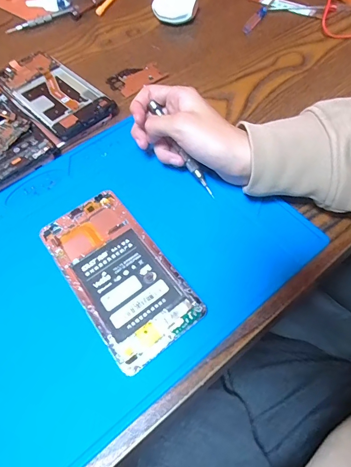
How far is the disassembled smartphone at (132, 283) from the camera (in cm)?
28.9
